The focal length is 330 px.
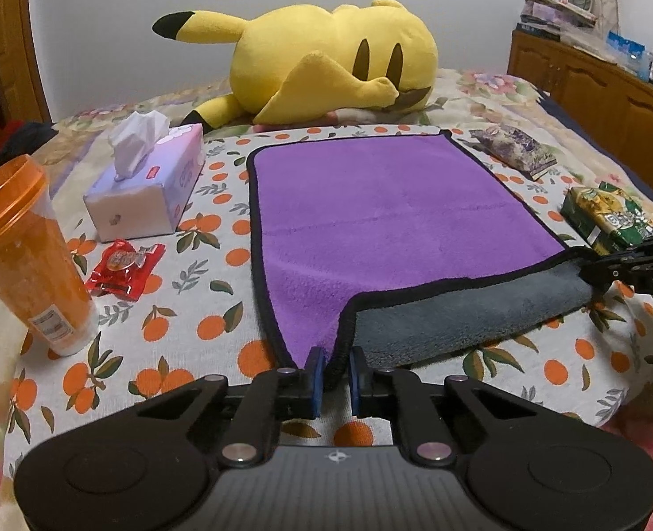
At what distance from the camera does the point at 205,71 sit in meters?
1.305

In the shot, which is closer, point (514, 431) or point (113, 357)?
point (514, 431)

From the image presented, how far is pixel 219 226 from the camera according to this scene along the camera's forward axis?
0.961 feet

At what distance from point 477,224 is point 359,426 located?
0.223 metres

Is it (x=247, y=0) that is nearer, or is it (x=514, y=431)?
(x=514, y=431)

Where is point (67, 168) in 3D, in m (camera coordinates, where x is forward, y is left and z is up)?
(0.431, 0.459, 0.175)

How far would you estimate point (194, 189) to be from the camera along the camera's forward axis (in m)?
0.349

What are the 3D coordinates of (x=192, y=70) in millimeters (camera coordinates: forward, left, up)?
(1285, 645, 934)

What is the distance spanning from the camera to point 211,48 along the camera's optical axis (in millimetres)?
1232

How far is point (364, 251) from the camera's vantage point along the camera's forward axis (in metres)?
0.261

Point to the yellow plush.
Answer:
(336, 60)

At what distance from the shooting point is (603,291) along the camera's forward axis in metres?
0.216

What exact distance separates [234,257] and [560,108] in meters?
1.065

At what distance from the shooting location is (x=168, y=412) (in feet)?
0.247

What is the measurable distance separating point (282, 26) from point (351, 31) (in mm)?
121

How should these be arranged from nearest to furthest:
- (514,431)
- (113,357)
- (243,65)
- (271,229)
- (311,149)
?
1. (514,431)
2. (113,357)
3. (271,229)
4. (311,149)
5. (243,65)

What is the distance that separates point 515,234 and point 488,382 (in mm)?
169

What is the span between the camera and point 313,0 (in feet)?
3.809
